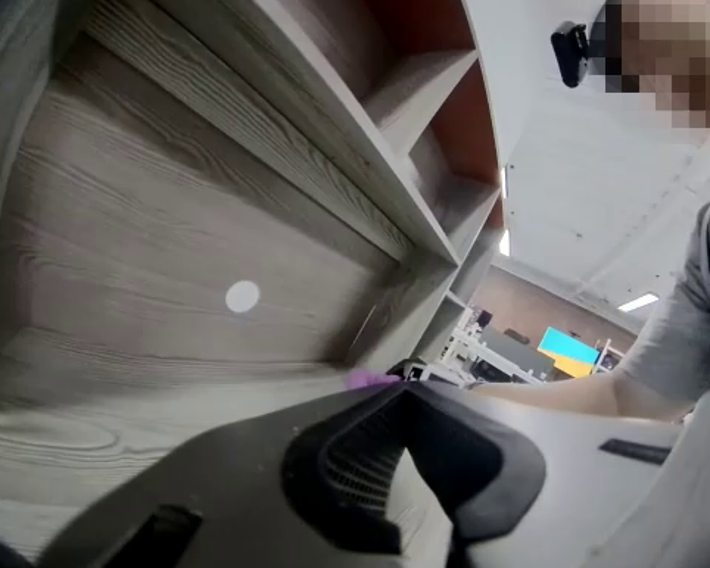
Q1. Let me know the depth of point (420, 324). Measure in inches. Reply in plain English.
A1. From where the picture was taken, point (420, 324) is about 17.7 in away.

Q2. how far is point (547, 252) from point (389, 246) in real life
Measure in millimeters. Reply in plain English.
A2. A straight line from point (389, 246) to point (547, 252) would be 4181 mm long.

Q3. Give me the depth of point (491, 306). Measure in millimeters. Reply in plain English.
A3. Point (491, 306) is at a depth of 4374 mm.

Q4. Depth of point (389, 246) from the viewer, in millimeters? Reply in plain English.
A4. The camera is separated from point (389, 246) by 439 mm.

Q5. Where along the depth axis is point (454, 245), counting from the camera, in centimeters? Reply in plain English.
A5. Looking through the camera, point (454, 245) is about 44.4 cm away.

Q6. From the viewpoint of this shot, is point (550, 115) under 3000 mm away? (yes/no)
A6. Yes

